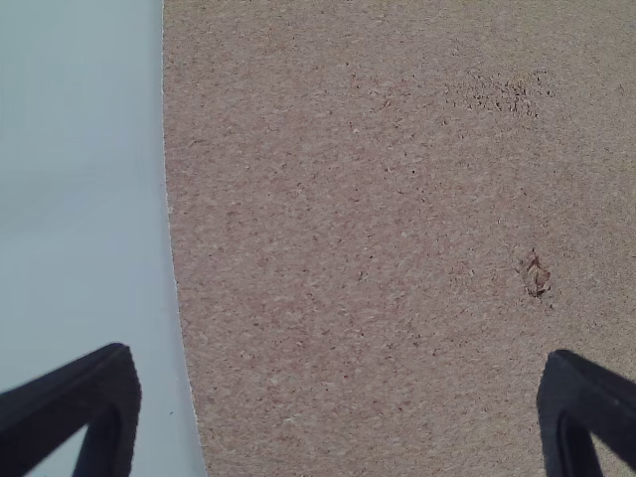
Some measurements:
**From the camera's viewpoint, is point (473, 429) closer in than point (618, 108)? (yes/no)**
yes

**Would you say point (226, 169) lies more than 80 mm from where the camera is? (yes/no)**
yes

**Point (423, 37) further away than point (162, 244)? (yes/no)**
yes

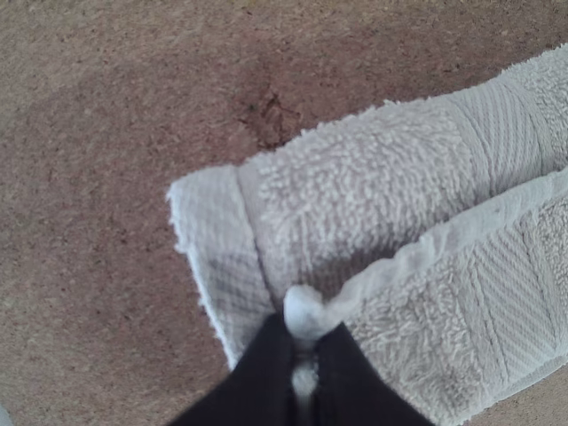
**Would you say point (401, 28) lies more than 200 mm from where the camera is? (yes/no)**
no

